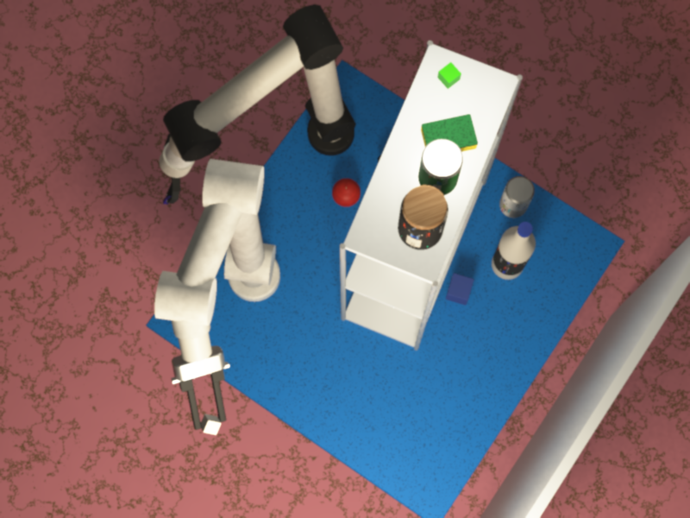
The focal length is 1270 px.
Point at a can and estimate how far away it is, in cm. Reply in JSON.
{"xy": [441, 166], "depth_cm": 221.4}
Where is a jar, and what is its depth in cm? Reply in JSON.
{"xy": [423, 217], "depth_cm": 215.7}
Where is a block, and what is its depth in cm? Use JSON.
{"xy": [210, 424], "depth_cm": 249.4}
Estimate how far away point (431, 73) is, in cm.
237.5
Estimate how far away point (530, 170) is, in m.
3.66
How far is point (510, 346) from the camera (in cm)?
290.4
